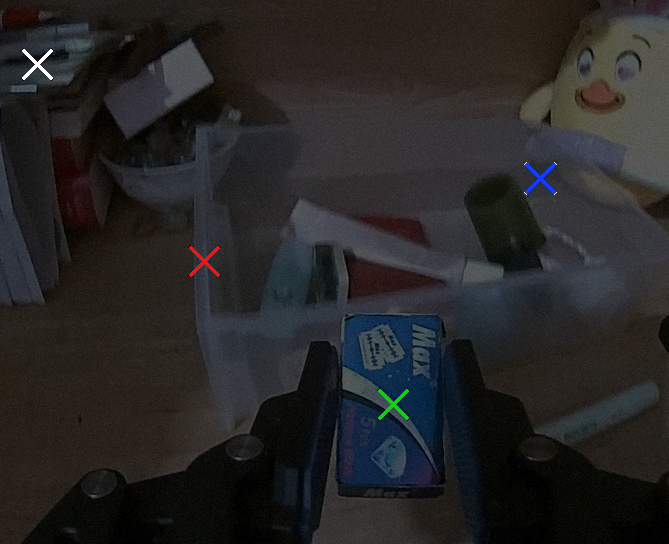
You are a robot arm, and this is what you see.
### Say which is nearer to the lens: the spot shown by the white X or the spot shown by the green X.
spot shown by the green X

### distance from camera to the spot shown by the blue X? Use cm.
35.4

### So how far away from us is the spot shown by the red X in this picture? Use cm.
19.8

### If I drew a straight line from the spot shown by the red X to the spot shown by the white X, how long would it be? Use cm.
16.1

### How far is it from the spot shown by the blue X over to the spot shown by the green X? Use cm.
30.0

